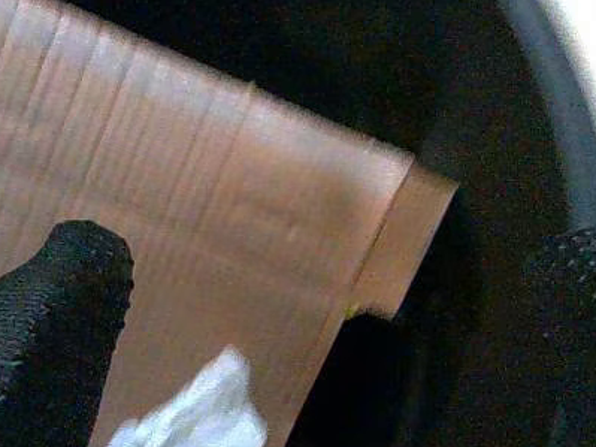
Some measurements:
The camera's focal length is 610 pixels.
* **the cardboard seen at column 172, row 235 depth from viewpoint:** 22.6 centimetres
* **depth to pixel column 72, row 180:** 21.8 centimetres
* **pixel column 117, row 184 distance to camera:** 22.2 centimetres
